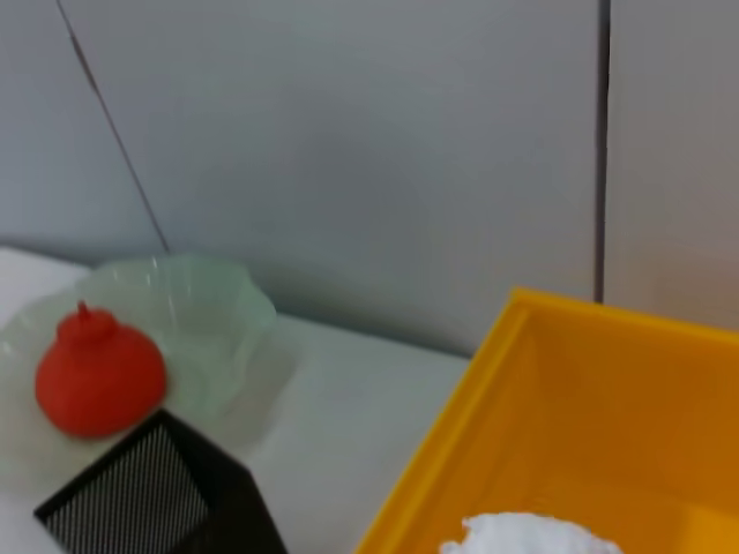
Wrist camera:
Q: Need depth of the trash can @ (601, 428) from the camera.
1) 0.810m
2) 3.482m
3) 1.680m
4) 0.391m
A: 4
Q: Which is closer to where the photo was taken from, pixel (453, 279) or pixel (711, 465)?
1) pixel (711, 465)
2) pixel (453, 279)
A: 1
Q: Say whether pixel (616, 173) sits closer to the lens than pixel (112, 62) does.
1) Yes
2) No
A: 1
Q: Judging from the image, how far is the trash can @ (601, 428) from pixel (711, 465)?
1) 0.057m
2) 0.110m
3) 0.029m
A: 1
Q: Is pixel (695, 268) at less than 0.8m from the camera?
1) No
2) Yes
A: 2
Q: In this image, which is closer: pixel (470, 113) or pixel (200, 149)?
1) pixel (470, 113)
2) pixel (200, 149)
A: 1
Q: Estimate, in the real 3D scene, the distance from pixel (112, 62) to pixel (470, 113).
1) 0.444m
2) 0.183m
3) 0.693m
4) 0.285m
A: 4
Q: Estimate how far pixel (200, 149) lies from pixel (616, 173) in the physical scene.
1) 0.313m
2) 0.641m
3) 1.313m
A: 1
